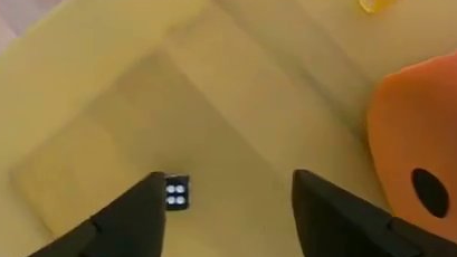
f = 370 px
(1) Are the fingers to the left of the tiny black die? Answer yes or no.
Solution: no
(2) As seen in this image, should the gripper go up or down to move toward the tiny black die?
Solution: down
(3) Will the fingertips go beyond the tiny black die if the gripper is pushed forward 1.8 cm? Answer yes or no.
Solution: no
